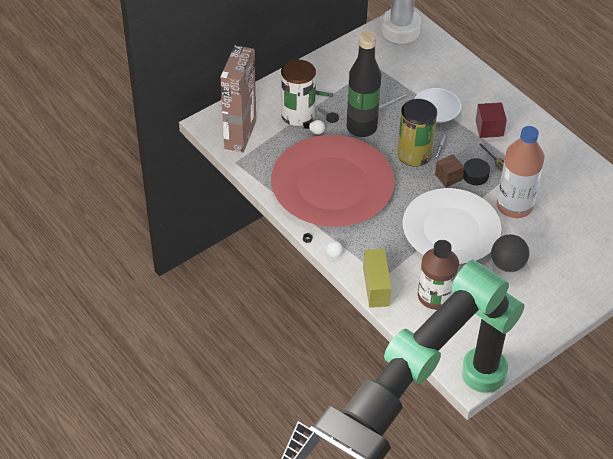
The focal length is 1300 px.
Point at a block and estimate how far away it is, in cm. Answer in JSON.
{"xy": [490, 120], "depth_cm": 246.8}
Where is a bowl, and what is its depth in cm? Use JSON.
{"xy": [443, 103], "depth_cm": 255.5}
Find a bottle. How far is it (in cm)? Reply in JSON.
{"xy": [521, 175], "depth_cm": 228.7}
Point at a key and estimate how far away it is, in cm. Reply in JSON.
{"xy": [329, 115], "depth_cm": 253.1}
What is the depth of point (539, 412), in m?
2.84
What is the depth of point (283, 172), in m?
2.42
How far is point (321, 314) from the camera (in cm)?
300.6
